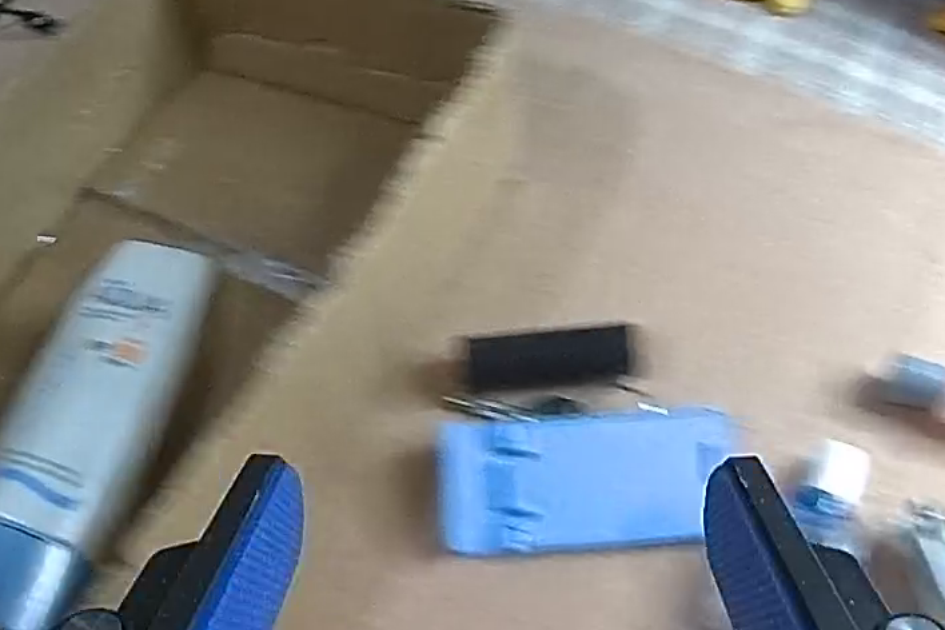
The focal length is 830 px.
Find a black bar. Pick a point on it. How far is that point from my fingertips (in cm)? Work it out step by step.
Where the fingertips would meet: pixel (506, 488), depth ≈ 12.9 cm
Black bar: pixel (551, 357), depth ≈ 23.5 cm
Ahead = object depth − fingertip depth = 23.5 − 12.9 = 10.6 cm
Right of the fingertips ≈ 1.4 cm
Down from the fingertips ≈ -0.9 cm
Total distance = √(ahead² + right² + down²) = √(10.6² + 1.4² + (-0.9)²) = 10.7 cm
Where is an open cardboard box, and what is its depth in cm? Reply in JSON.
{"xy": [311, 27], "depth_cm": 30.4}
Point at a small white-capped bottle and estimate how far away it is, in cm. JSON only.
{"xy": [832, 487], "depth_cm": 20.3}
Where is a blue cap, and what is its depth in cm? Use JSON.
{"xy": [12, 575], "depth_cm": 17.5}
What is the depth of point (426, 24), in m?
0.272
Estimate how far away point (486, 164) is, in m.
0.260
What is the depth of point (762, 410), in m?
0.233
